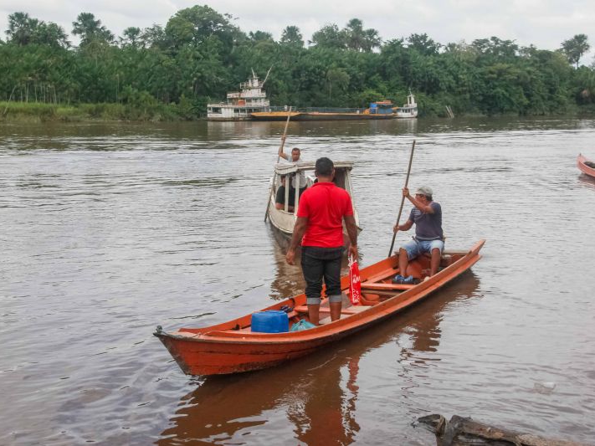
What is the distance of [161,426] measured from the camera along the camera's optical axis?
6.72m

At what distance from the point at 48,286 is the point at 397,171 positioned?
737 inches

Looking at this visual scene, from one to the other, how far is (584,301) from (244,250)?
6.44m

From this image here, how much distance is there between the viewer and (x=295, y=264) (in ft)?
43.6

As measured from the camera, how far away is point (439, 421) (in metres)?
6.28

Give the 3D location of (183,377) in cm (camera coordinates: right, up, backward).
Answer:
(-120, -163, -780)

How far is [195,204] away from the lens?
20375 mm

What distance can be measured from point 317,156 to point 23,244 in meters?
21.5

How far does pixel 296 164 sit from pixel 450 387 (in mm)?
7117

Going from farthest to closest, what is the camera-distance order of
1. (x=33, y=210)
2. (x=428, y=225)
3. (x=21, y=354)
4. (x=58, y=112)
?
(x=58, y=112) > (x=33, y=210) > (x=428, y=225) > (x=21, y=354)

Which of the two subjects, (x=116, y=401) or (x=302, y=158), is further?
(x=302, y=158)

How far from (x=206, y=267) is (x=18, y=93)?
6407 centimetres

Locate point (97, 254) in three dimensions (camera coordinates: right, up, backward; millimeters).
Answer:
(-3716, -591, -13775)

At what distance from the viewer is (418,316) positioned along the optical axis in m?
10.0

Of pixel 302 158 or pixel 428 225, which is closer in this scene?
pixel 428 225

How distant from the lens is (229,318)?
9.93 metres

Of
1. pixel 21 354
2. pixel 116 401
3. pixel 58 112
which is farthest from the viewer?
pixel 58 112

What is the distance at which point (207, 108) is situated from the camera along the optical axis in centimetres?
7798

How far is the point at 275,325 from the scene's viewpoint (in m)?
8.05

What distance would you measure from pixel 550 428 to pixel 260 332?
3018 mm

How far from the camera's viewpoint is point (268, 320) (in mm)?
8012

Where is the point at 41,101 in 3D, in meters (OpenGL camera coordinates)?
(-24.62, 11.67, -71.33)

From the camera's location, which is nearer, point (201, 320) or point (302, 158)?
point (201, 320)
